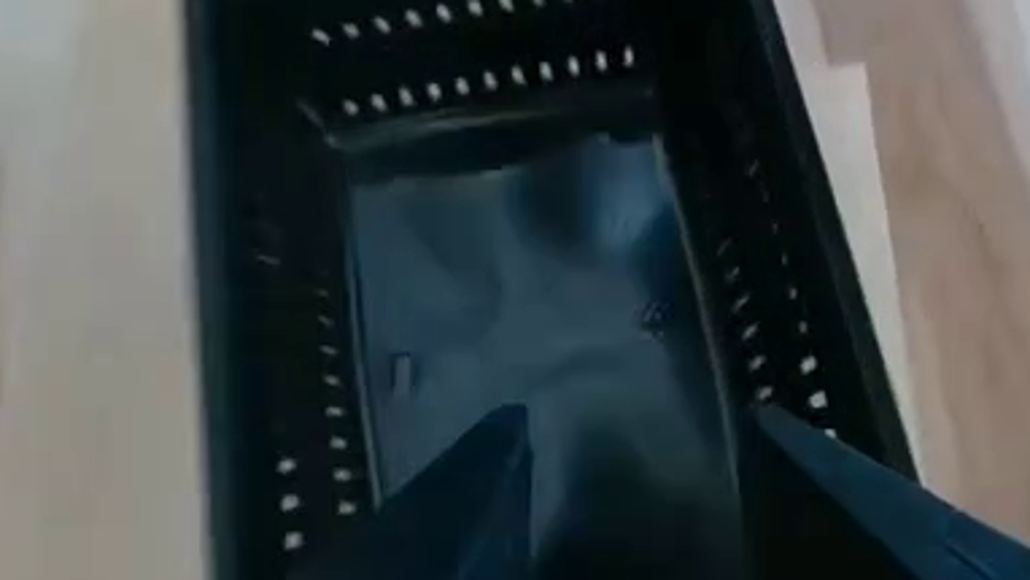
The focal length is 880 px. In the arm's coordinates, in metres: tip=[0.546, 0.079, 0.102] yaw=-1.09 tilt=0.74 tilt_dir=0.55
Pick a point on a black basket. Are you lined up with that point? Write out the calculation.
Black basket: pixel (519, 217)
Going straight down, the gripper lands at: (633, 531)
Gap right in the picture ≈ -0.028 m
Gap up in the picture ≈ 0.079 m
Picture right, in the arm's axes = (cos(yaw), sin(yaw)) = (cos(-1.09), sin(-1.09)) = (0.462, -0.887)
Picture up, in the arm's axes = (-sin(yaw), cos(yaw)) = (0.887, 0.462)
Move = gap right · picture right + gap up · picture up = -0.028 · (0.462, -0.887) + 0.079 · (0.887, 0.462) = (0.057, 0.061) m
Goal = tip + move = (0.546, 0.079) + (0.057, 0.061) = (0.603, 0.140) m
Distance to move = √(0.057² + 0.061²) = 0.083 m
Lined up (within 0.02 m)? 0.083 ≥ 0.02, so no
